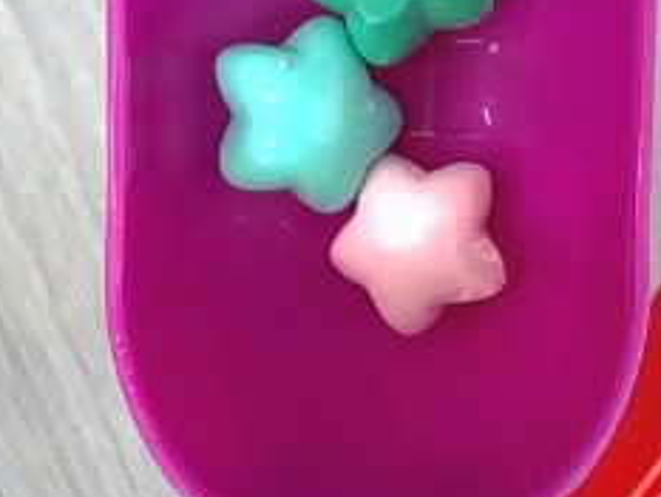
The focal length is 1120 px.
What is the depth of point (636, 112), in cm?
11.7
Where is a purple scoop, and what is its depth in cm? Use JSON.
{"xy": [373, 467], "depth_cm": 12.4}
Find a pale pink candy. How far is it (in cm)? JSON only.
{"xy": [418, 248], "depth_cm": 13.5}
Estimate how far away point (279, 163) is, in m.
0.133
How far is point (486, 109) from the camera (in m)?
0.137
